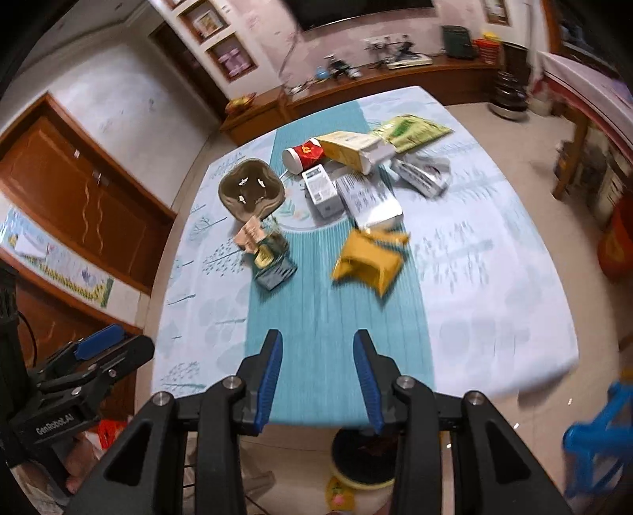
Is the brown crumpled bowl near (252,192) set back farther from the camera than the dark liner near (362,454)? Answer: no
Which is closest to the camera between the yellow box near (351,150) and the red paper cup near (305,155)? Answer: the yellow box
I need to know which of point (217,172) and the yellow packet near (370,261) is farther from the camera. Answer: point (217,172)
distance from the yellow box near (351,150) to the red paper cup near (305,155)? In millimeters, please. Answer: 113 mm
What is the depth value of point (472,104)? In millimeters, please. Answer: 1242 mm
If you measured straight from the dark liner near (362,454) to the green packet near (410,131) with a ruler, what would you get? In millimeters, please. Answer: 911 mm
